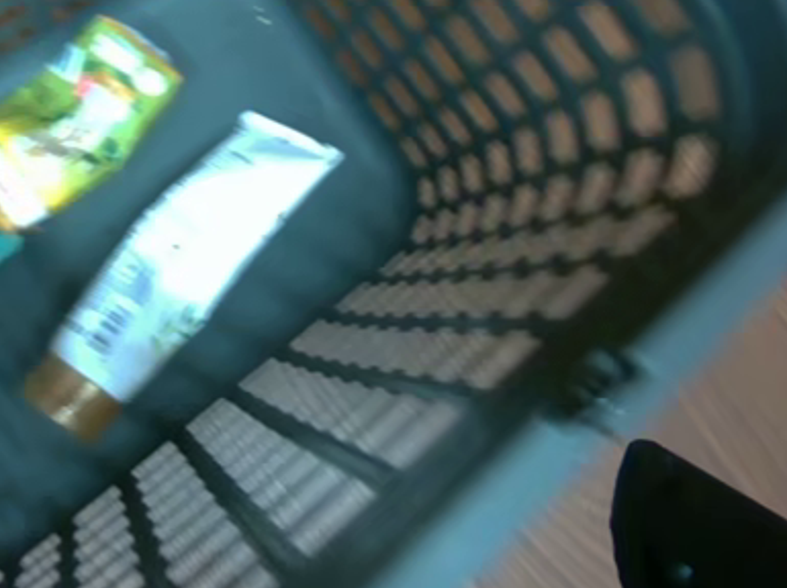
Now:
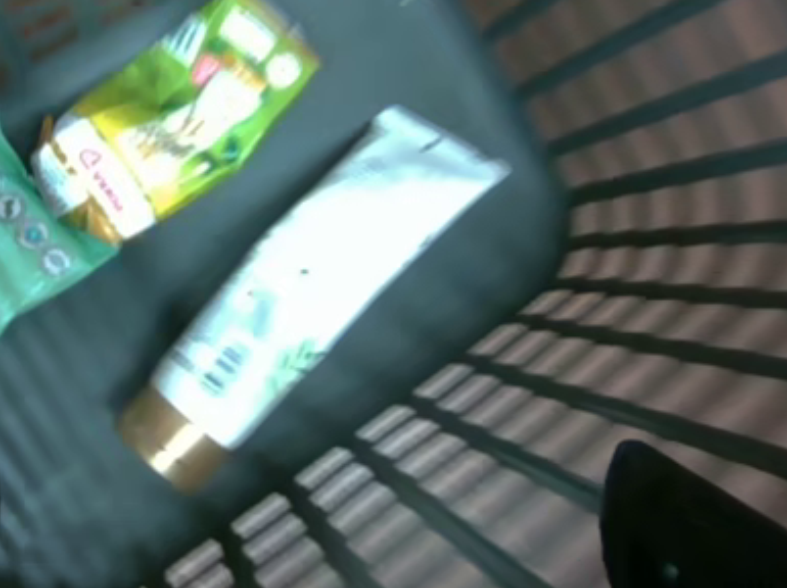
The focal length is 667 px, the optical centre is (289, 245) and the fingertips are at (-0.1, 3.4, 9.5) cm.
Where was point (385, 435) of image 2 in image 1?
[258, 380]
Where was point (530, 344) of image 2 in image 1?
[385, 294]
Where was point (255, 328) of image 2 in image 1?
[137, 296]
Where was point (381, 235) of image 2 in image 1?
[240, 210]
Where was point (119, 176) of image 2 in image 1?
[10, 175]
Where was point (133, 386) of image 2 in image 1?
[34, 353]
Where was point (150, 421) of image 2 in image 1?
[50, 381]
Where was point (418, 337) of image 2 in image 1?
[288, 302]
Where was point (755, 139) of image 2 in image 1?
[523, 108]
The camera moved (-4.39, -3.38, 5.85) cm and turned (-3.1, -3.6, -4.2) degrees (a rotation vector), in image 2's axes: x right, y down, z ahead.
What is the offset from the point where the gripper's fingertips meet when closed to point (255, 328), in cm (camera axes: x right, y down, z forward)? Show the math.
Same point in image 1: (137, 296)
Lens distortion: small
With the camera's turn undone = (137, 296) rotated by (3.1, 3.6, 4.2) degrees = (179, 250)
Shift in y = 250 - 328 = -78 px
Pixels from centre = 250 - 245 = 5 px
Depth = (focal length · move down - pixels from centre · move ahead) / shift = (667 · (-3.38) - 5 · 5.85) / (-78) = (-2254.46 - 29.25) / (-78) = -2283.71 / (-78) = 29.3 cm
Right of the camera = (x - centre x) · depth / focal length = (255 - 289) · 29.3 / 667 = -1.5 cm
Down from the camera = (y - centre y) · depth / focal length = (328 - 245) · 29.3 / 667 = 3.6 cm
Offset = (right, down, depth) - fingertips = (-1.5, 3.6, 29.3) - (-0.1, 3.4, 9.5) = (-1.4, 0.2, 19.8) cm
Between the fingers? no
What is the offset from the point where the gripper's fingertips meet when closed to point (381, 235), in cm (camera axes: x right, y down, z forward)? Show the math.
Same point in image 1: (240, 210)
Lens distortion: small
With the camera's turn undone = (240, 210) rotated by (3.1, 3.6, 4.2) degrees = (286, 172)
Shift in x = 286 - 381 = -95 px
Pixels from centre = 286 - 289 = -3 px
Depth = (focal length · move right - pixels from centre · move ahead) / shift = (667 · (-4.39) - (-3) · 5.85) / (-95) = (-2928.13 - (-17.55)) / (-95) = -2910.58 / (-95) = 30.6 cm
Right of the camera = (x - centre x) · depth / focal length = (381 - 289) · 30.6 / 667 = 4.2 cm
Down from the camera = (y - centre y) · depth / focal length = (235 - 245) · 30.6 / 667 = -0.5 cm
Offset = (right, down, depth) - fingertips = (4.2, -0.5, 30.6) - (-0.1, 3.4, 9.5) = (4.3, -3.9, 21.1) cm
Between the fingers? no
